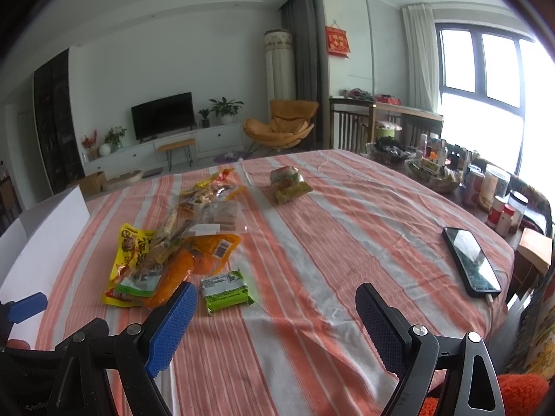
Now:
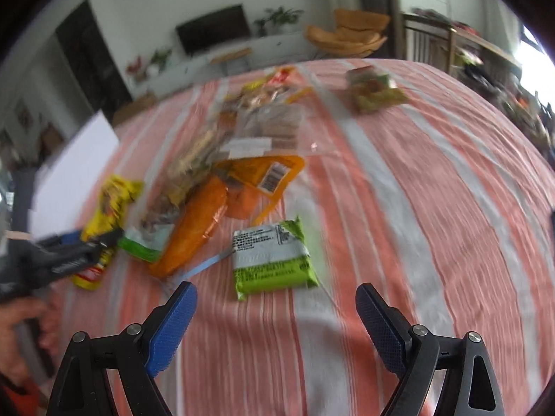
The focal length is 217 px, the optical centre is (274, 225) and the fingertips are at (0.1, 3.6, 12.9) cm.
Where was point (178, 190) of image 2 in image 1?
[159, 255]
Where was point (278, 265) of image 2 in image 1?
[230, 292]
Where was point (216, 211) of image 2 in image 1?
[189, 268]
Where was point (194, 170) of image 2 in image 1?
[167, 244]
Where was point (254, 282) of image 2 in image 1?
[218, 301]
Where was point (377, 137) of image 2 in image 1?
[289, 219]
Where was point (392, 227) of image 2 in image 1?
[297, 269]
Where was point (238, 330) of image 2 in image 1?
[210, 332]
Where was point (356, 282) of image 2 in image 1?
[277, 299]
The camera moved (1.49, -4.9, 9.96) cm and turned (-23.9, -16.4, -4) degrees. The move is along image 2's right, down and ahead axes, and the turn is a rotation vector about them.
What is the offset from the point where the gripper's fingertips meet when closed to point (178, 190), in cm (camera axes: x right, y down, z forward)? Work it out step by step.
Match in image 1: (159, 255)
Lens distortion: too large to triangulate
Depth ≈ 20.2 cm
Right of the camera ≈ -9.7 cm
Down from the camera ≈ -3.5 cm
Offset = (right, down, depth) - fingertips = (-9.7, -3.5, 20.2) - (0.1, 3.6, 12.9) = (-9.8, -7.1, 7.3) cm
Between the fingers? no
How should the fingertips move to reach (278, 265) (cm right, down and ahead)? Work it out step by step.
Match in image 1: (230, 292)
Lens distortion: too large to triangulate
Depth ≈ 13.8 cm
Right of the camera = (x - centre x) × depth / focal length = (278 - 274) × 13.8 / 217 = 0.3 cm
Down from the camera = (y - centre y) × depth / focal length = (265 - 225) × 13.8 / 217 = 2.5 cm
Offset = (right, down, depth) - fingertips = (0.3, 2.5, 13.8) - (0.1, 3.6, 12.9) = (0.2, -1.1, 0.9) cm
Between the fingers? maybe
